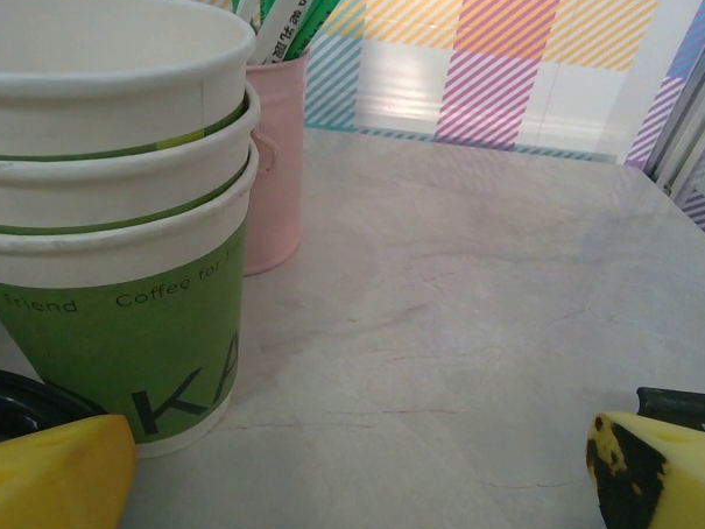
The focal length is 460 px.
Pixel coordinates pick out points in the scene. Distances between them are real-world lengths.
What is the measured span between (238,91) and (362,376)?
0.468 ft

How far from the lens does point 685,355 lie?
248mm

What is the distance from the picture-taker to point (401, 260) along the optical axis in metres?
0.292

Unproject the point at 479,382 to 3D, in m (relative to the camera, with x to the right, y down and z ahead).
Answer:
(0.061, 0.057, 0.219)

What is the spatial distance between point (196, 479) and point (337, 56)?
40.1 centimetres

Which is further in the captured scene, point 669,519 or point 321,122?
point 321,122

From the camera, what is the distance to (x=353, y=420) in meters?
0.196

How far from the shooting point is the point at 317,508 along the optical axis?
0.165m

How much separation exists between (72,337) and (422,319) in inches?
6.74

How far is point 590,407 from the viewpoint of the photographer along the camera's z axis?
214 millimetres

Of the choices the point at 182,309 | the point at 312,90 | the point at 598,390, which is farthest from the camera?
the point at 312,90

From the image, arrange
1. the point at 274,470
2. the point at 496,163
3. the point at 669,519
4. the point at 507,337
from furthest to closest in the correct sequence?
the point at 496,163
the point at 507,337
the point at 274,470
the point at 669,519

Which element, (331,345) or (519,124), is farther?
(519,124)

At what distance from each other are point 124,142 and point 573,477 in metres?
0.199

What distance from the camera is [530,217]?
0.355 metres

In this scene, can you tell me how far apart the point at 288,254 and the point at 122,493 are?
0.644 feet

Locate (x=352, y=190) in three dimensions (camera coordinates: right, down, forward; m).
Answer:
(0.000, -0.058, 0.358)

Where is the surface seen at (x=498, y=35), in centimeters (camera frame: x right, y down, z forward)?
(13.9, -21.8, 43.3)

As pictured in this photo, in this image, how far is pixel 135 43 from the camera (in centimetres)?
14.1

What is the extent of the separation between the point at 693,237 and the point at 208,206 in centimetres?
39.0

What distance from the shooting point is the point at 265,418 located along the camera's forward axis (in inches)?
7.54

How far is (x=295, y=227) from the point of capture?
0.278 m
